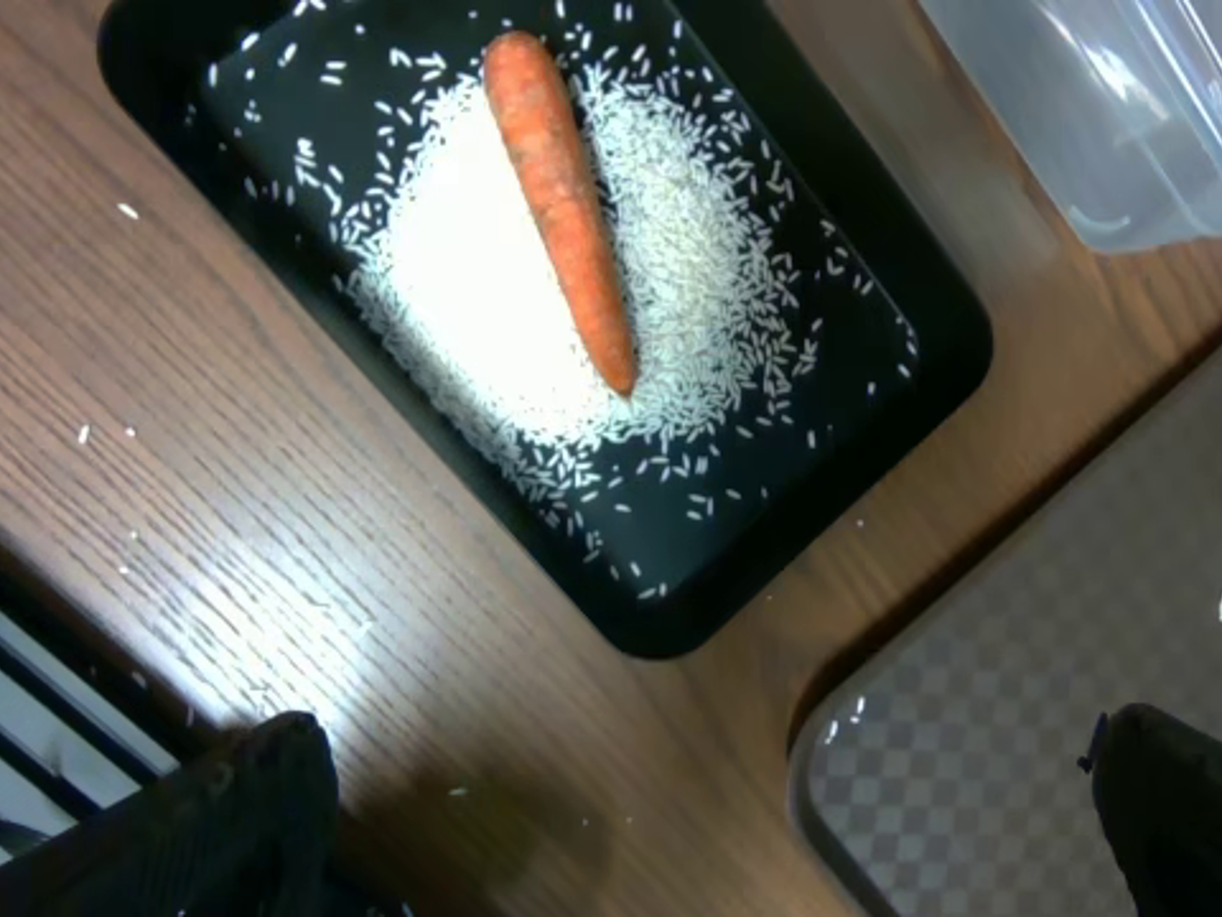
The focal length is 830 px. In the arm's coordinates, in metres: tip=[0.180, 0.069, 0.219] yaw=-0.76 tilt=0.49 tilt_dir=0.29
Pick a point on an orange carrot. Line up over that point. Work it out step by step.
Orange carrot: pixel (525, 85)
Going straight down, the gripper lands at: (551, 527)
Gap right in the picture ≈ -0.012 m
Gap up in the picture ≈ 0.153 m
Picture right, in the arm's axes = (cos(yaw), sin(yaw)) = (cos(-0.76), sin(-0.76)) = (0.725, -0.689)
Picture up, in the arm's axes = (-sin(yaw), cos(yaw)) = (0.689, 0.725)
Move = gap right × picture right + gap up × picture up = -0.012 × (0.725, -0.689) + 0.153 × (0.689, 0.725) = (0.097, 0.119) m
Target = tip + move = (0.180, 0.069) + (0.097, 0.119) = (0.277, 0.188) m
Distance to move = √(0.097² + 0.119²) = 0.154 m
Lined up before the move (within 0.02 m)? 0.154 ≥ 0.02, so no
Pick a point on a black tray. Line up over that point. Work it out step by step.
Black tray: pixel (910, 322)
Going straight down, the gripper lands at: (551, 527)
Gap right in the picture ≈ 0.146 m
Gap up in the picture ≈ 0.082 m
Picture right, in the arm's axes = (cos(yaw), sin(yaw)) = (cos(-0.76), sin(-0.76)) = (0.725, -0.689)
Picture up, in the arm's axes = (-sin(yaw), cos(yaw)) = (0.689, 0.725)
Move = gap right × picture right + gap up × picture up = 0.146 × (0.725, -0.689) + 0.082 × (0.689, 0.725) = (0.162, -0.041) m
Target = tip + move = (0.180, 0.069) + (0.162, -0.041) = (0.342, 0.028) m
Distance to move = √(0.162² + (-0.041)²) = 0.167 m
Lined up before the move (within 0.02 m)? 0.167 ≥ 0.02, so no
